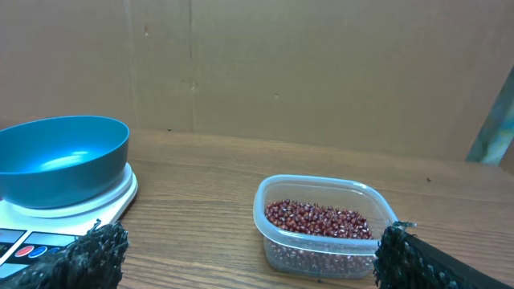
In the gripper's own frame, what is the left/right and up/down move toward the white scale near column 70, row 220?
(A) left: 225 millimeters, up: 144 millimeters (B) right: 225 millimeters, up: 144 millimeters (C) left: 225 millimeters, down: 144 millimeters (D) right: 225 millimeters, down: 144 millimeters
(C)
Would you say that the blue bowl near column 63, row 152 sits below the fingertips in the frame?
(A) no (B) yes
(A)
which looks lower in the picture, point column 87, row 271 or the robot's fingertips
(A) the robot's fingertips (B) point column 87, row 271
(B)
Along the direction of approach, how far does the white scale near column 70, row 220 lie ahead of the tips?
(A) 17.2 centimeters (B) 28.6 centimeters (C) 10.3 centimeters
(A)
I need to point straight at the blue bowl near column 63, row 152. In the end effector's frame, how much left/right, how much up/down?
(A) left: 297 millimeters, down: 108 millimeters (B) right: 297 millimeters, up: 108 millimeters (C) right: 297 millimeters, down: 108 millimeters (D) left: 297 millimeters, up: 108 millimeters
(A)
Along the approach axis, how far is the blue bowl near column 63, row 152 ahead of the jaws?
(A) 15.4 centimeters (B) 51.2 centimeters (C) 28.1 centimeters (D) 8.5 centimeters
(C)
